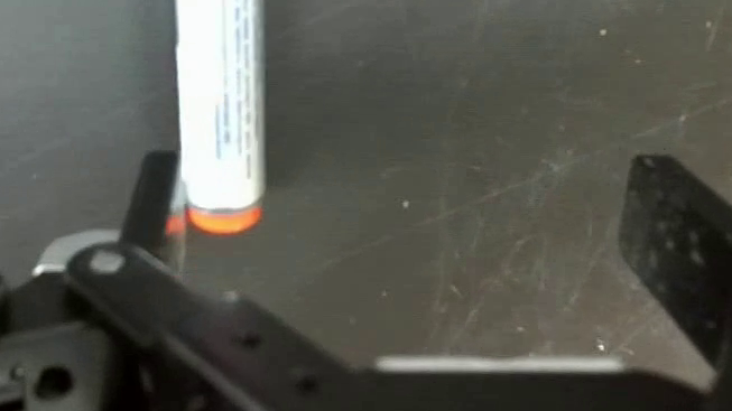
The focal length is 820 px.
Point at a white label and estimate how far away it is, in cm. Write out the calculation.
Position in the image: (205, 21)
Edge pixels: (176, 13), (260, 10)
Span in pixels = √((260 - 176)² + (13 - 10)²) = 84 px
Physical span ≈ 1.7 cm
Depth = focal length · physical span / span in pixels = 820 · 1.7 / 84 = 16.6 cm
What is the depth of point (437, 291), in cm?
23.0
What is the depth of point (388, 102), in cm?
20.2
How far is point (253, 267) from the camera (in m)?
0.215
